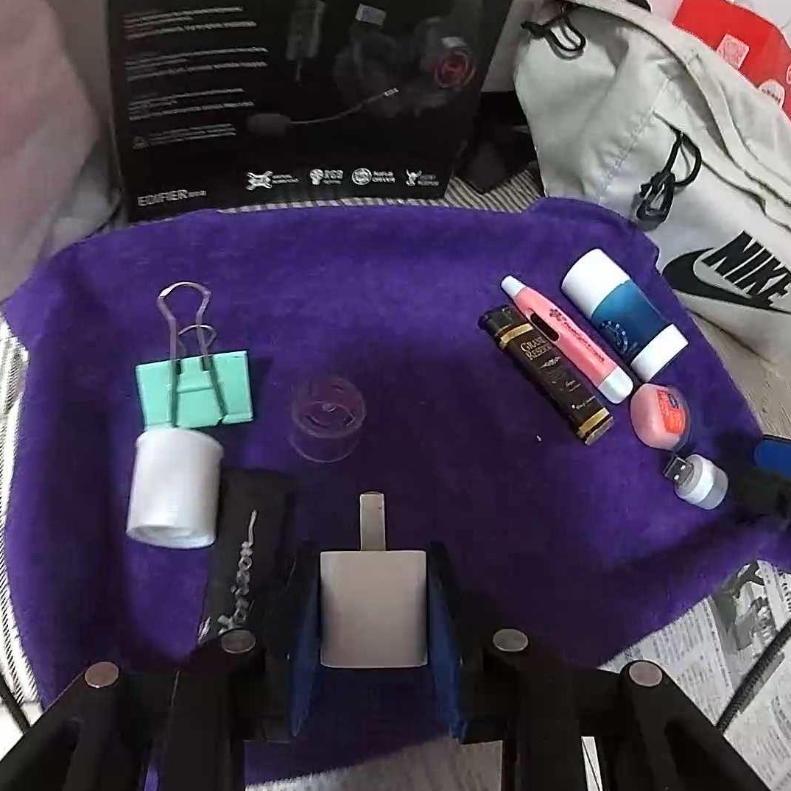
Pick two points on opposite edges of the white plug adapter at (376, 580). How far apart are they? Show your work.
Real size ~ 2.5 cm
Endpoints: (320, 581), (426, 580)
Size in pixels = sqrt((426 - 320)**2 + (581 - 580)**2) = 106 px
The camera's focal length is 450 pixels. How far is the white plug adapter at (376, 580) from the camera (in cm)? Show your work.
Depth = focal length * real size / size in pixels = 450 * 2.5 / 106 = 10.6 cm
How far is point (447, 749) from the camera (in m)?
0.127
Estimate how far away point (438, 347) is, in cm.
20.3
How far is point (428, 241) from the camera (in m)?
0.214
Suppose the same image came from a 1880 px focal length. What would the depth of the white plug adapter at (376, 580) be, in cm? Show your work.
Depth = focal length * real size / size in pixels = 1880 * 2.5 / 106 = 44.3 cm
